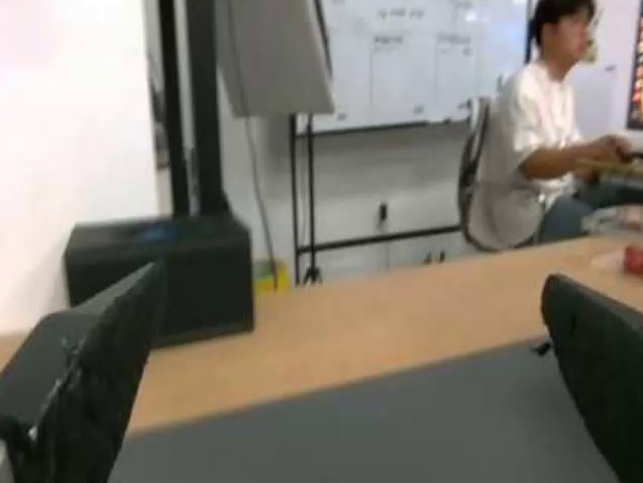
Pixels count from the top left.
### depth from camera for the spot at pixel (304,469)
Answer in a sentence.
The photo places the spot at pixel (304,469) at a depth of 0.367 m.

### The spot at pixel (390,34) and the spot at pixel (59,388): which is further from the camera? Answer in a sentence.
Between the spot at pixel (59,388) and the spot at pixel (390,34), the one that lies farther from the camera is the spot at pixel (390,34).

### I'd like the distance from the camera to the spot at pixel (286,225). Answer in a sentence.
The spot at pixel (286,225) lies at roughly 3.107 m from the camera.

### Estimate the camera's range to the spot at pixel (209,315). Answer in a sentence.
In camera coordinates, the spot at pixel (209,315) has a depth of 0.571 m.

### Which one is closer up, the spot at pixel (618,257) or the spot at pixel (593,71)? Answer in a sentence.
In the depth comparison of the spot at pixel (618,257) and the spot at pixel (593,71), the closer one is the spot at pixel (618,257).

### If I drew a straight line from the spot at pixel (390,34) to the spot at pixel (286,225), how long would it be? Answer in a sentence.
The distance from the spot at pixel (390,34) to the spot at pixel (286,225) is 1.069 m.

